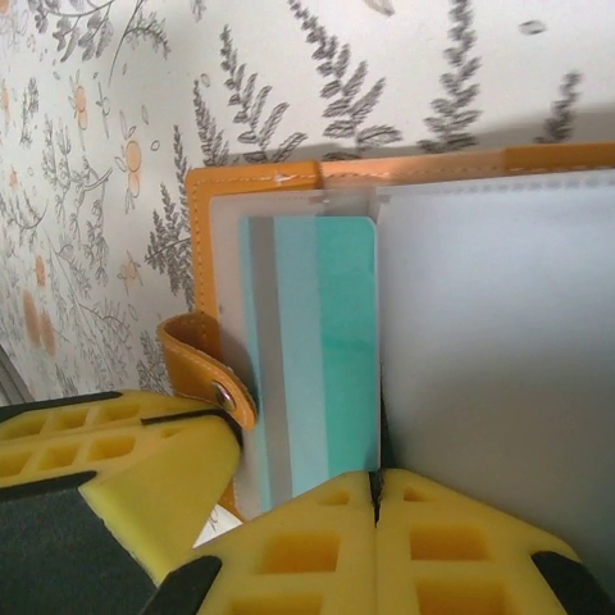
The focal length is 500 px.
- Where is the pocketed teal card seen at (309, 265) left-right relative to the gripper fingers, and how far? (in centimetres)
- 1.3 cm to the left
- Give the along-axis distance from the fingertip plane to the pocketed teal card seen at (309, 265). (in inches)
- 0.9 in
